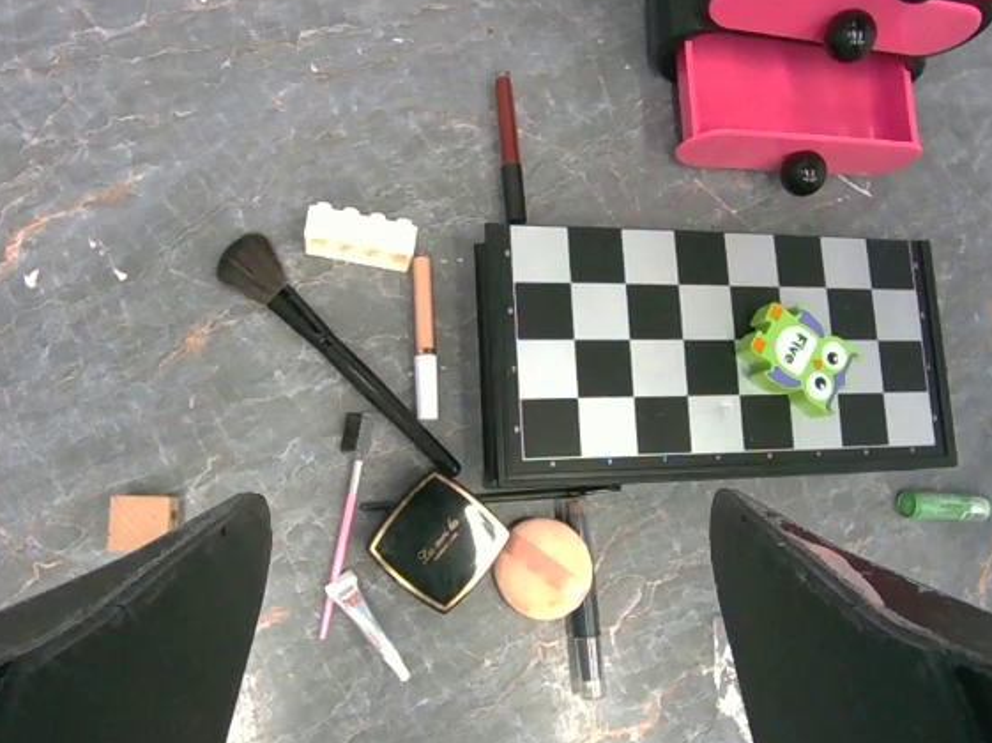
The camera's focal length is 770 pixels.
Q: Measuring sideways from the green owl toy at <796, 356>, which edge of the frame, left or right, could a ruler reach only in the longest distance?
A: Left.
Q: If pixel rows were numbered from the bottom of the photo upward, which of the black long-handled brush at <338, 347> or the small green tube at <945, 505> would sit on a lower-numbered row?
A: The small green tube.
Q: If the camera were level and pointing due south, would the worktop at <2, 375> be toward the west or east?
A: East.
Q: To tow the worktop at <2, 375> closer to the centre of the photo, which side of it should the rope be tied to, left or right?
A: Right.
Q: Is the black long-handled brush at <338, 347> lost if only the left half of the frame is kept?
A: No.
